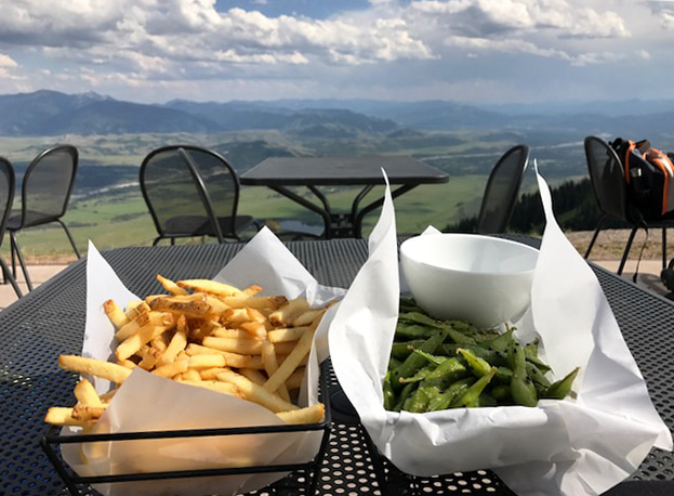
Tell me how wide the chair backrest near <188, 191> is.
roughly 0.51 m
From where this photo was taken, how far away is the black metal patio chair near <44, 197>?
About 4.41 m from the camera.
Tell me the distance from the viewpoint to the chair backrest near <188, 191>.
4.17 m.
